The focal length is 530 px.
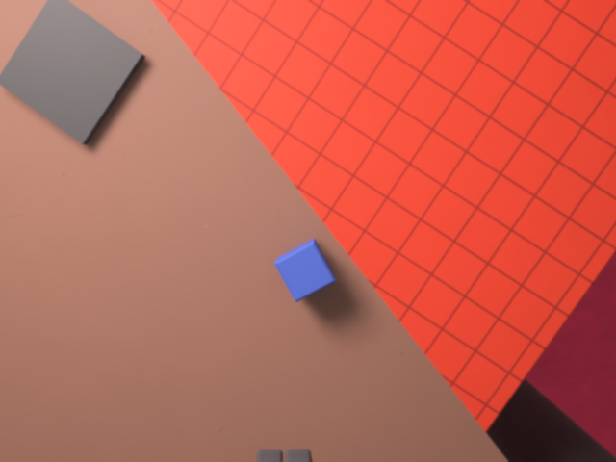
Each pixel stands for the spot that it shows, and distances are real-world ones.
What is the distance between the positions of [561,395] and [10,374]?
948mm

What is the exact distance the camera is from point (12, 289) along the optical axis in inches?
15.33

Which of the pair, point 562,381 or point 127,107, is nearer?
point 127,107

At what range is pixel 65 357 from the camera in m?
0.392

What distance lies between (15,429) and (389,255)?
1.027 ft

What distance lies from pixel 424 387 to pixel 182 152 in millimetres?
246

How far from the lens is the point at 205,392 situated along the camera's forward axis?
1.282 feet

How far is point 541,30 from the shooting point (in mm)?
370

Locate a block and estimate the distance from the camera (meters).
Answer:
[305,269], 0.353 meters

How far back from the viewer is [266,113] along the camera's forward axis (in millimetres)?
378

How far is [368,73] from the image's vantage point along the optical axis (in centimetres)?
37.5

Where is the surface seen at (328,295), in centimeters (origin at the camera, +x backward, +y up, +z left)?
(-38.4, -4.7, -1.5)

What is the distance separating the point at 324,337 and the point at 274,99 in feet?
0.577

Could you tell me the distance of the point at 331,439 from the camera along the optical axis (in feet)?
1.282

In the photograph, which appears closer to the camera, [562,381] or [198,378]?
[198,378]

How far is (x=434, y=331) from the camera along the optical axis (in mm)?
385

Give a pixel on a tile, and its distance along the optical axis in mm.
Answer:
(70, 68), 371 mm

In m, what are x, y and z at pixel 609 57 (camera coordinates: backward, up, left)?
(-0.371, 0.120, -0.207)
